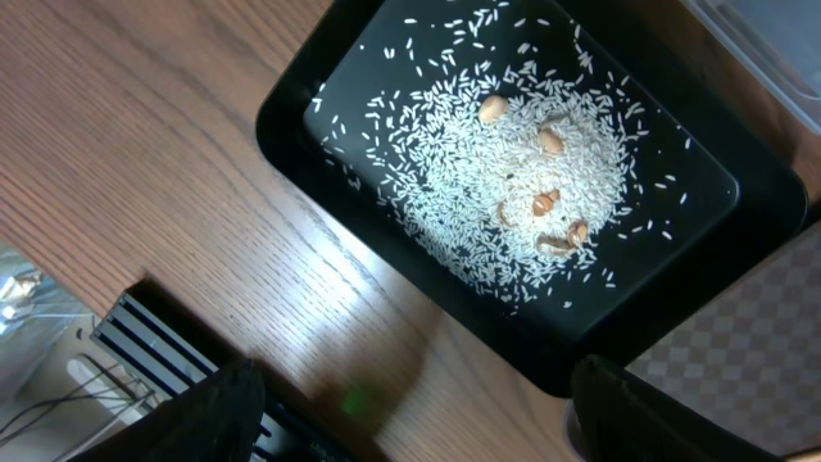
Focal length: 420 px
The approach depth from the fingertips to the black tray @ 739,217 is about 0.16 m.
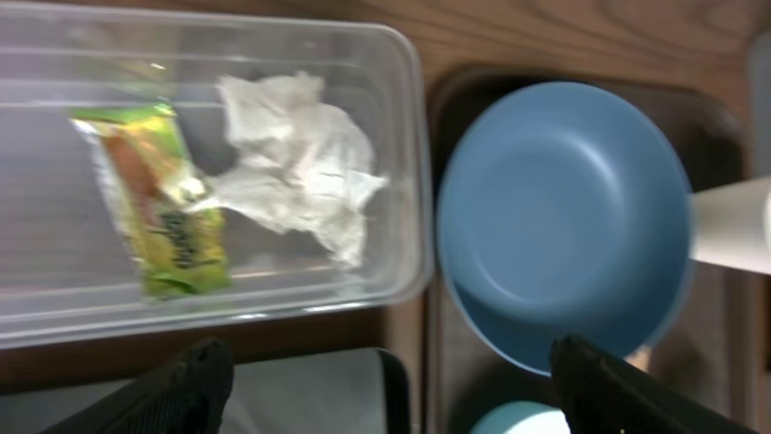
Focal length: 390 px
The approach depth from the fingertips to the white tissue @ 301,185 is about 0.15 m.
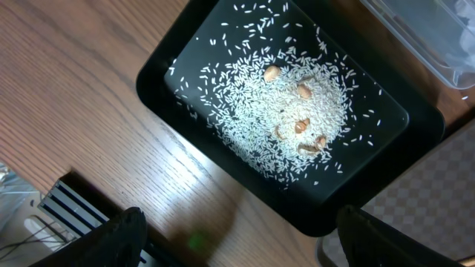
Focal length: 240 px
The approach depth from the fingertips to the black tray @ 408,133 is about 0.17 m.
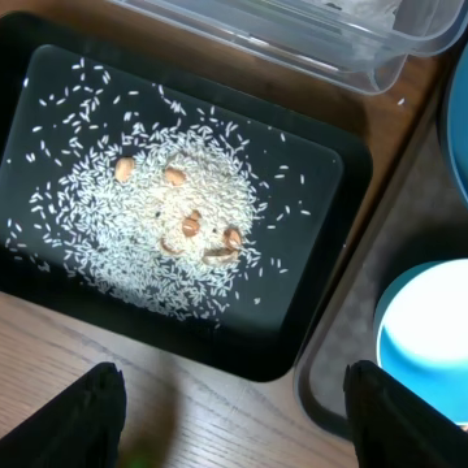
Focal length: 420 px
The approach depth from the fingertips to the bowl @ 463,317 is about 0.19 m.
